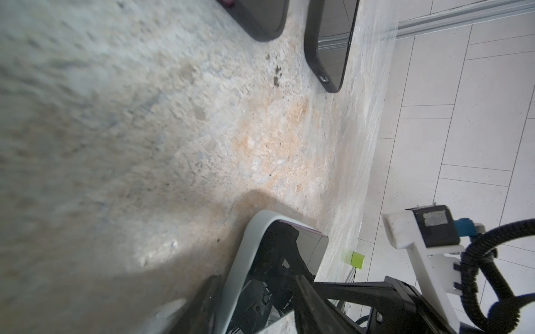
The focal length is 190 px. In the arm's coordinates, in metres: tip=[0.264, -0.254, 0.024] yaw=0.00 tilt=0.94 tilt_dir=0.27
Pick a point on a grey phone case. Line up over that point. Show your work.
Grey phone case: pixel (245, 254)
Going straight down, the gripper lands at: (247, 281)
Error right in the image ≈ 0.003 m
Error up in the image ≈ 0.012 m
Image right, in the arm's axes = (cos(yaw), sin(yaw)) = (cos(0.00), sin(0.00)) = (1.000, 0.000)
Image up, in the arm's axes = (-sin(yaw), cos(yaw)) = (0.000, 1.000)
Move = error right × image right + error up × image up = 0.003 × (1.000, 0.000) + 0.012 × (0.000, 1.000) = (0.003, 0.012) m
Target = tip + move = (0.264, -0.254) + (0.003, 0.012) = (0.267, -0.242) m
Length of the move = √(0.003² + 0.012²) = 0.012 m
Lined up before moving (within 0.02 m)? 0.012 < 0.02, so yes
